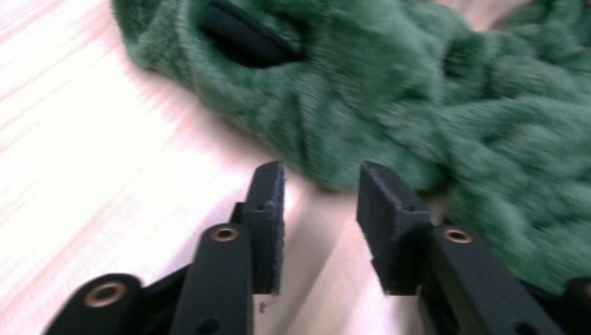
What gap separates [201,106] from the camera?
0.152m

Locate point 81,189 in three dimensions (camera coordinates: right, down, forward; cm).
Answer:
(-9.2, 0.9, 12.9)

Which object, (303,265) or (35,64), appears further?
(35,64)

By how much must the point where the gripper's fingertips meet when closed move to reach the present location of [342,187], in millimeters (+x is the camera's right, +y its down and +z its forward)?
(11, 1, 19)

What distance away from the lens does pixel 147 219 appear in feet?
0.412

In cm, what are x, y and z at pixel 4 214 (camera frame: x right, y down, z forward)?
(-11.9, 1.9, 12.3)

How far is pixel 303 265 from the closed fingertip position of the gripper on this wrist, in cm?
3.4

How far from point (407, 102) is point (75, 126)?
153 mm

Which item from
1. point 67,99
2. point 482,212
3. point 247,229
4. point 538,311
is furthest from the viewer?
point 67,99

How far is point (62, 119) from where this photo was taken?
0.472 ft

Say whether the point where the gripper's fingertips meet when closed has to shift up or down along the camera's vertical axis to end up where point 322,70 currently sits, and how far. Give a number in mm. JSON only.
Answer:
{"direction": "up", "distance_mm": 49}

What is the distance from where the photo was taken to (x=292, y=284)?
4.68 inches

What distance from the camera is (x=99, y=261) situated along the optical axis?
0.117 meters

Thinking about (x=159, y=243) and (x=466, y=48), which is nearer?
(x=159, y=243)

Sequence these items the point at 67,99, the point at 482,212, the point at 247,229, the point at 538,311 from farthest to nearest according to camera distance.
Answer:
the point at 67,99
the point at 482,212
the point at 247,229
the point at 538,311

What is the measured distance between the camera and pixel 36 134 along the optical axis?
0.139 metres

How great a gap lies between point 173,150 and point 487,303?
13.0cm

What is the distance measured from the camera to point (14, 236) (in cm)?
12.0

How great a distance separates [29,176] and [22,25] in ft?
0.321

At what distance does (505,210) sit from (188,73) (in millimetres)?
151

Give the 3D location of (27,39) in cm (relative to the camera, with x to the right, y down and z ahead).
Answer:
(-14.6, -7.0, 16.4)

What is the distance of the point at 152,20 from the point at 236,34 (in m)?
0.049

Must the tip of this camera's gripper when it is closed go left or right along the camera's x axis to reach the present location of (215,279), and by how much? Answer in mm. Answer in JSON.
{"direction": "left", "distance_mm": 25}

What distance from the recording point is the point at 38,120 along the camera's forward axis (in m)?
0.143

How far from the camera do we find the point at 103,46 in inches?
6.49

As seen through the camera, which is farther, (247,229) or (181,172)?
(181,172)

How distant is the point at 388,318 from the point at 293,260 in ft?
0.139
